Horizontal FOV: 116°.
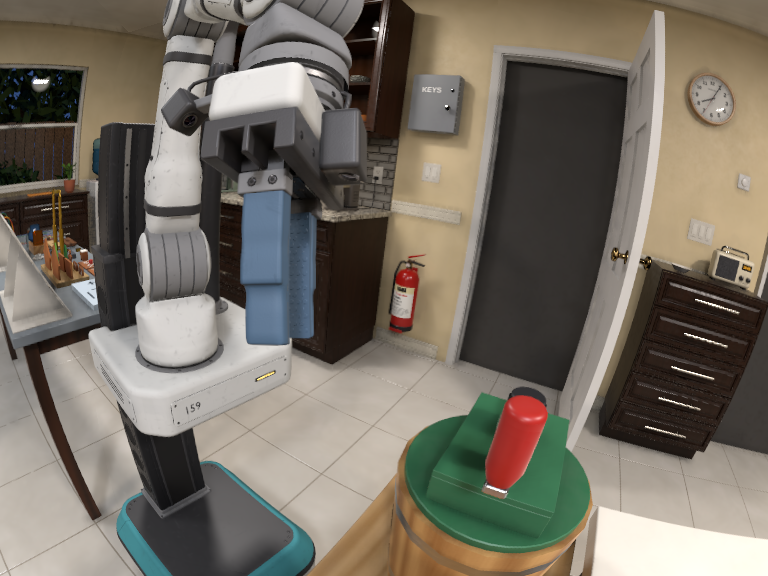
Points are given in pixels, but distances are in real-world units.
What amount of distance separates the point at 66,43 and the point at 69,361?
2.864 m

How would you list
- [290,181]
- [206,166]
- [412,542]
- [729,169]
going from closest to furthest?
[290,181], [412,542], [206,166], [729,169]

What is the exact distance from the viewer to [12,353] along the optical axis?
1.516 metres

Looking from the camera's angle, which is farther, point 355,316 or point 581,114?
point 355,316

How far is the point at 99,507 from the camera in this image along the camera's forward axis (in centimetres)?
93.8

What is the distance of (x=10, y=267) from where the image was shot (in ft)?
2.597

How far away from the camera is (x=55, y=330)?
72.7 centimetres

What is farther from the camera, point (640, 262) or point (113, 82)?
point (113, 82)

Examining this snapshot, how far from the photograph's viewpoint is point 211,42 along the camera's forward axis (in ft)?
1.435

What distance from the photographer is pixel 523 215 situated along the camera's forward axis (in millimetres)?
2131

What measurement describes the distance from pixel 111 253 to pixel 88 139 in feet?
11.082

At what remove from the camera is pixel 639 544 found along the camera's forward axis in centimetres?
30.4

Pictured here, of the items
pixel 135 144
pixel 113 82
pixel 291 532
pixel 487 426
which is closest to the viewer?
pixel 487 426

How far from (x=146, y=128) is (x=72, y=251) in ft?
3.864

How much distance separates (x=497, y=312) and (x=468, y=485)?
220.3cm

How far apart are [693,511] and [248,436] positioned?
7.042ft

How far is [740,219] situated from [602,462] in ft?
4.997

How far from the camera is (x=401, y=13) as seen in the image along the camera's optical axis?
1896 millimetres

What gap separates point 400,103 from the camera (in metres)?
2.188

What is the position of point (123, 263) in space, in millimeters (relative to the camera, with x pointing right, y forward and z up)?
(-497, 602, 47)

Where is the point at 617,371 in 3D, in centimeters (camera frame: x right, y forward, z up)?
(133.5, 184.3, -47.8)

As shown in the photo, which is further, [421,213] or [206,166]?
[421,213]

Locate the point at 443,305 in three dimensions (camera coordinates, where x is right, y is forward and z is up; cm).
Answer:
(38.1, 239.7, -11.2)
